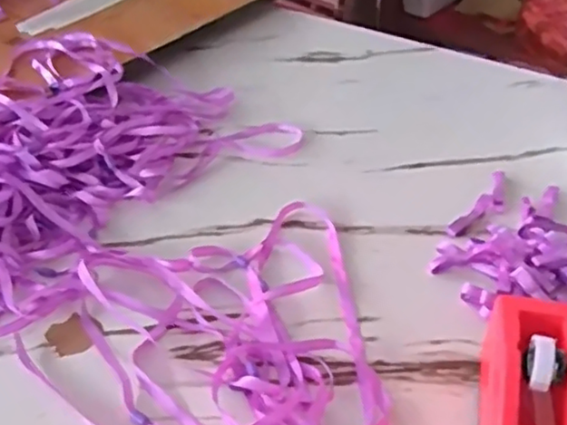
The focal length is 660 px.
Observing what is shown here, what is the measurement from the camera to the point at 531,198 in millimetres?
660

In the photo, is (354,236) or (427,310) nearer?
(427,310)

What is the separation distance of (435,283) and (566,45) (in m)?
1.196

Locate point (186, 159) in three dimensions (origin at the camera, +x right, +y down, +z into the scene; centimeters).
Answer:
(-10.8, -5.8, 73.4)

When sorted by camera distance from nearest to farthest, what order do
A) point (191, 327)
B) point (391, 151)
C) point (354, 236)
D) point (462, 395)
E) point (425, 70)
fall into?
point (462, 395)
point (191, 327)
point (354, 236)
point (391, 151)
point (425, 70)

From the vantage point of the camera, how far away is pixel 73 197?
0.670 metres

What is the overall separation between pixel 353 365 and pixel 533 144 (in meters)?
0.387

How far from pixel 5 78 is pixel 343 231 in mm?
457

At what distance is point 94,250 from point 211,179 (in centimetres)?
16.1

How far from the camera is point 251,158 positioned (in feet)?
2.472

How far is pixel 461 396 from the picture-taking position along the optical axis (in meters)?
0.485

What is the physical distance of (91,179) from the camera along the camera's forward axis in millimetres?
691

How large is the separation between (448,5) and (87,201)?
1.510m

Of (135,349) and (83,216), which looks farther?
(83,216)

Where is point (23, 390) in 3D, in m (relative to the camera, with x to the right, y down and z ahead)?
(-0.206, 0.140, 0.506)

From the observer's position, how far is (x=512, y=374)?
0.419 meters

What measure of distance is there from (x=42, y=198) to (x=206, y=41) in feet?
1.361

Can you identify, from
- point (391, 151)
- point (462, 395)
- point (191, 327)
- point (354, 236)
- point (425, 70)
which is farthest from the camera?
point (425, 70)

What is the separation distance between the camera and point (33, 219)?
638mm

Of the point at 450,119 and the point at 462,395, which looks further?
the point at 450,119

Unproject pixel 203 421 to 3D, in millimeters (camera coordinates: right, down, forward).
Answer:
(-58, 152, 466)

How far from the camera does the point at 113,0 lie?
3.446ft

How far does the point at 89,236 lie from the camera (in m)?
0.636
